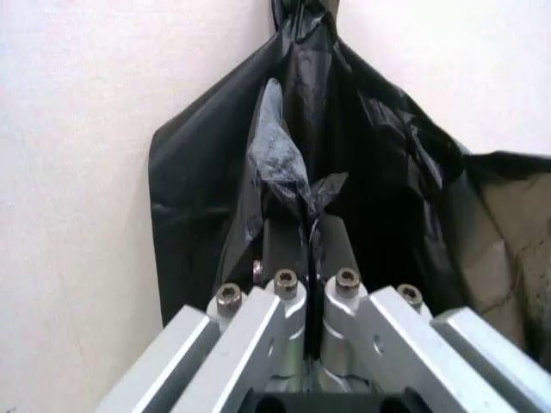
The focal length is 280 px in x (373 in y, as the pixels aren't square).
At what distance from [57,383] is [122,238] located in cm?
12.1

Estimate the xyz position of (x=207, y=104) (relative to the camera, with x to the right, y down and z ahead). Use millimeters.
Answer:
(-55, -63, 228)

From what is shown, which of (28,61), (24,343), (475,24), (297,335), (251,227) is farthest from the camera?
(475,24)

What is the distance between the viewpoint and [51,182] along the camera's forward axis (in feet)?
0.716

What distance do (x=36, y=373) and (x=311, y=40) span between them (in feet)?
1.058

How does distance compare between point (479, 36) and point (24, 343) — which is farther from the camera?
point (479, 36)

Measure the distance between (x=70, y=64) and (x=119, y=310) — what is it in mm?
163

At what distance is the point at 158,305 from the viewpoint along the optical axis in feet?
0.905

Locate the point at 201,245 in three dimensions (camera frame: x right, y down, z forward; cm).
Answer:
(-6.3, 2.5, 23.9)

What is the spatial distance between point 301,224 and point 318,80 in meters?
0.138

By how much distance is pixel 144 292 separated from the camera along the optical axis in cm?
26.7

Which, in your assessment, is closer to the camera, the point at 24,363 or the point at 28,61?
the point at 28,61

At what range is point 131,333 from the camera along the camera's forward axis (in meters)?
0.272

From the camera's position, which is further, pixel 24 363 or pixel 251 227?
pixel 24 363

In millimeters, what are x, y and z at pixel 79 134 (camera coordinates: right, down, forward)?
(-154, -43, 218)

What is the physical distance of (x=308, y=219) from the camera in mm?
117

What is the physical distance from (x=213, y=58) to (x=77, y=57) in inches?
3.98

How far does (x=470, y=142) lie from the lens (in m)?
0.396

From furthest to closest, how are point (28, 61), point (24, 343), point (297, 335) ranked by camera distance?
point (24, 343) > point (28, 61) > point (297, 335)

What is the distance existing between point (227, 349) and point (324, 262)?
0.046 meters

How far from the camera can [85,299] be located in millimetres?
249

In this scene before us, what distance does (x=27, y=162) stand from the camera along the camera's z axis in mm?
210

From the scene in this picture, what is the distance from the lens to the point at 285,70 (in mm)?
221
